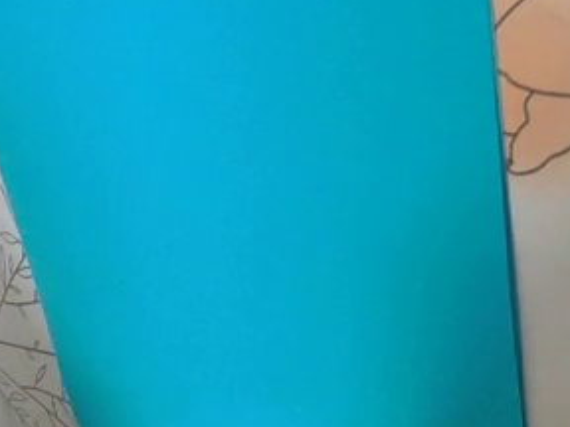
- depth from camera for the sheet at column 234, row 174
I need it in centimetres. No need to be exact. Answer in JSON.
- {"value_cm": 10}
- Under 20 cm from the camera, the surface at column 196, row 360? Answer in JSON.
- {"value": true}
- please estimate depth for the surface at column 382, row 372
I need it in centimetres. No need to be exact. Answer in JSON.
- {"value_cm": 9}
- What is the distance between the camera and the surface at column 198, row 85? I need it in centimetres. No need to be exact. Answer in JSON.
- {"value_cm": 10}
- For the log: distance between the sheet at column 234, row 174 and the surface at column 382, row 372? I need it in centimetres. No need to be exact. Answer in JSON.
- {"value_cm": 3}
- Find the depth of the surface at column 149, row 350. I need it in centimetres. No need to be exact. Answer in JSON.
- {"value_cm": 12}
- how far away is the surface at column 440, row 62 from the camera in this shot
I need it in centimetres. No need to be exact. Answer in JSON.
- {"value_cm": 7}
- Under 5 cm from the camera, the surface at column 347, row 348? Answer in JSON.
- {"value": false}
